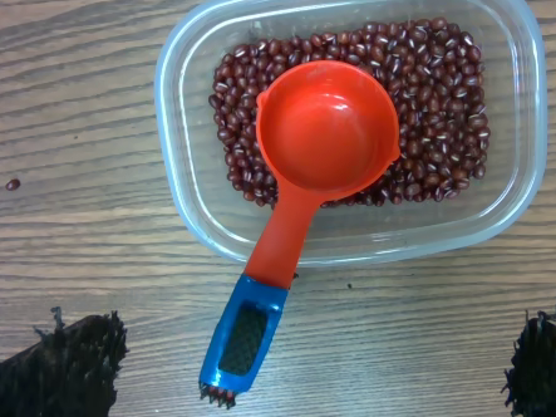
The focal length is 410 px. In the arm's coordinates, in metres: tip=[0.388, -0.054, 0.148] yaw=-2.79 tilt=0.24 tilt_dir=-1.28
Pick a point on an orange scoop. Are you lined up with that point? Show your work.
Orange scoop: at (328, 121)
Spot straight below the gripper: (320, 208)
Gap right in the picture ≈ 0.003 m
Gap up in the picture ≈ 0.049 m
Picture right, in the arm's axes = (cos(yaw), sin(yaw)) = (cos(-2.79), sin(-2.79)) = (-0.939, -0.344)
Picture up, in the arm's axes = (-sin(yaw), cos(yaw)) = (0.344, -0.939)
Move = gap right × picture right + gap up × picture up = 0.003 × (-0.939, -0.344) + 0.049 × (0.344, -0.939) = (0.014, -0.047) m
New position = tip + move = (0.388, -0.054) + (0.014, -0.047) = (0.402, -0.101) m
Distance to move = √(0.014² + (-0.047)²) = 0.049 m
Lined up (within 0.02 m)? 0.049 ≥ 0.02, so no
